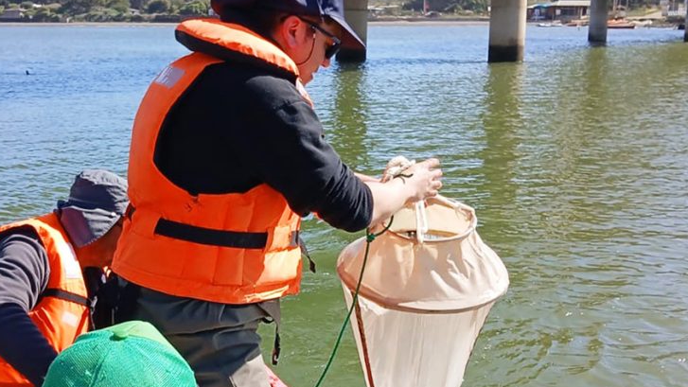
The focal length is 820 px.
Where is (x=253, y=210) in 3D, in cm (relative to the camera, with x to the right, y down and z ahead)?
(-31, 6, 277)

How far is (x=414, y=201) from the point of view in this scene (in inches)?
122

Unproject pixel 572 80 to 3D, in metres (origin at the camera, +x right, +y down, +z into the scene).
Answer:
(8.44, -4.17, 30.03)

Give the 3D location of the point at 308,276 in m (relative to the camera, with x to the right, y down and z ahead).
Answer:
(-0.38, 0.89, 8.73)

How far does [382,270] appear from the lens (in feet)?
10.6

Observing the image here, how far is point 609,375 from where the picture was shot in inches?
251

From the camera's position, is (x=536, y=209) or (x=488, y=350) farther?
(x=536, y=209)

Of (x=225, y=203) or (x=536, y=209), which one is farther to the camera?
(x=536, y=209)

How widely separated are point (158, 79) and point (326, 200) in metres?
0.77

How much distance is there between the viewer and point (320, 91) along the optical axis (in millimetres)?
27046

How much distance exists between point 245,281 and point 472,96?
2316 cm

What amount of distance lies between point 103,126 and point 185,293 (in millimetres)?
17727

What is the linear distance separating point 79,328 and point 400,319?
4.71ft

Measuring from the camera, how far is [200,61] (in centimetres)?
273

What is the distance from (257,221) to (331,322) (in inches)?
192

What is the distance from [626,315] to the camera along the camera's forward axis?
7468 mm

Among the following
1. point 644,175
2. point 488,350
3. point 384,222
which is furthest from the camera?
point 644,175

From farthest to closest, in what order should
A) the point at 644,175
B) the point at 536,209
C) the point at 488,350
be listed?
the point at 644,175 > the point at 536,209 > the point at 488,350

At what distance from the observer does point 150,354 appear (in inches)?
80.5

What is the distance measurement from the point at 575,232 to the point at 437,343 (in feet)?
23.5

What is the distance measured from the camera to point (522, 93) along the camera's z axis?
85.4 feet

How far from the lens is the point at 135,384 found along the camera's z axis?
197 centimetres
